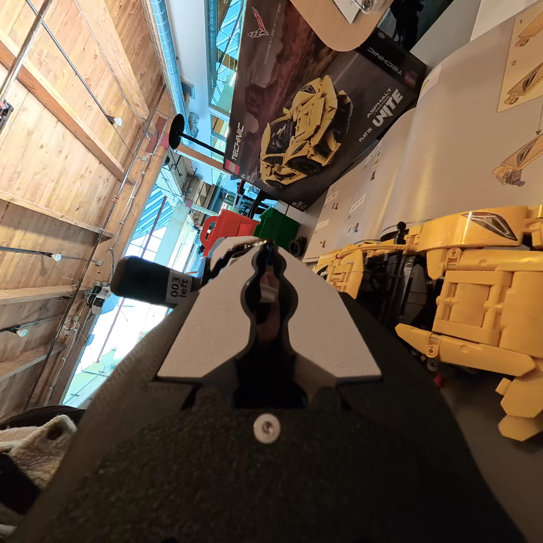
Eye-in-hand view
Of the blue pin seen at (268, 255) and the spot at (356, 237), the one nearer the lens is the blue pin seen at (268, 255).
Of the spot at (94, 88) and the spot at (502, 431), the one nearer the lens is the spot at (502, 431).
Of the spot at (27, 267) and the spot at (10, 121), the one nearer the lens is the spot at (10, 121).
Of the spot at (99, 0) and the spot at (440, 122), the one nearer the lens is the spot at (440, 122).
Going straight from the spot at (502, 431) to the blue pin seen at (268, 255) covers 0.16 metres.
